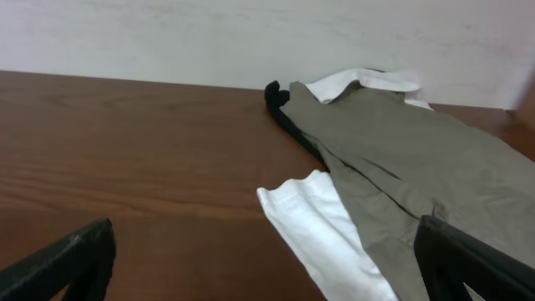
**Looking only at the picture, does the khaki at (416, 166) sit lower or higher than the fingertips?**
higher

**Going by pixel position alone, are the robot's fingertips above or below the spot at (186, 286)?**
above

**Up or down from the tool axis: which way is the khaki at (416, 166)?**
down

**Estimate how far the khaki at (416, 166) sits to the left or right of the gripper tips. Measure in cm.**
19.9 cm right

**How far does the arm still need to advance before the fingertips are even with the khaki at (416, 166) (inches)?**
10.7 in

